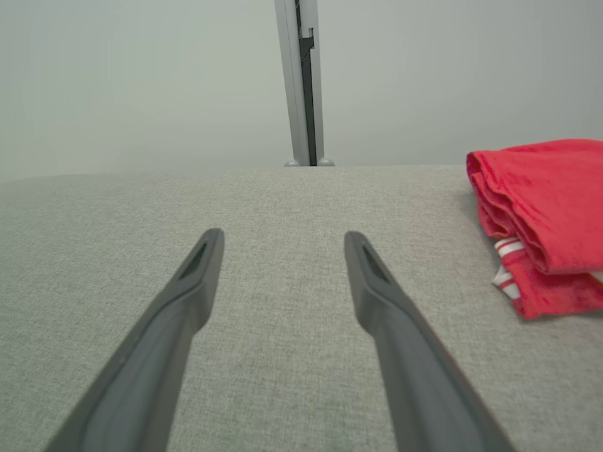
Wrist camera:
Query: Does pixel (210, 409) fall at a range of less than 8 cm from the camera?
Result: no
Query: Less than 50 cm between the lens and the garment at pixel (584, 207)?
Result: yes
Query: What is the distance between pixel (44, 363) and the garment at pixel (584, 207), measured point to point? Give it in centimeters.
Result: 35.5 cm
